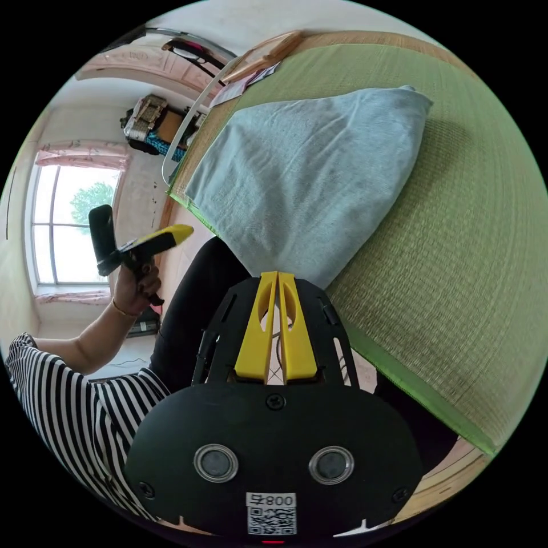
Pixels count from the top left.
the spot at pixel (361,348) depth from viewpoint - 21.7 cm
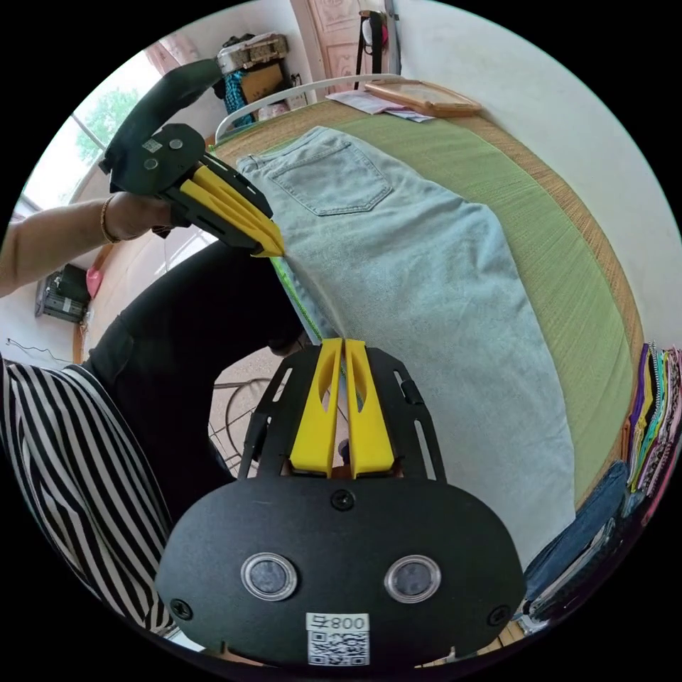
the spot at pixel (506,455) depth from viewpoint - 26.6 cm
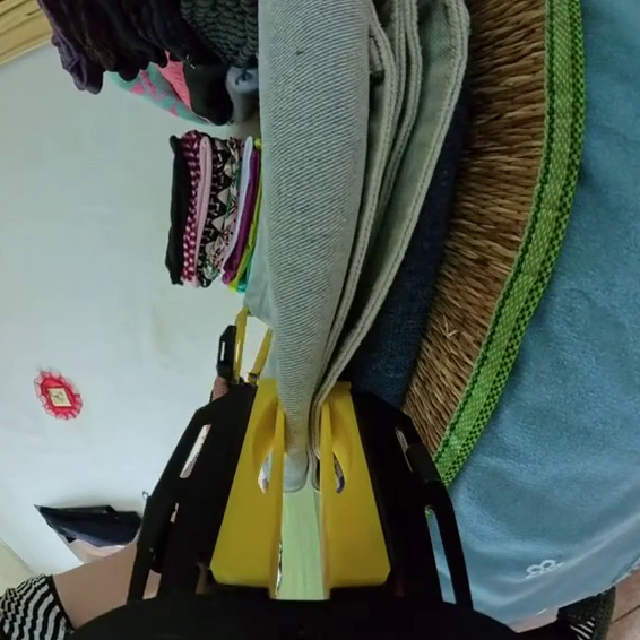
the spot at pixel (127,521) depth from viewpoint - 214.5 cm
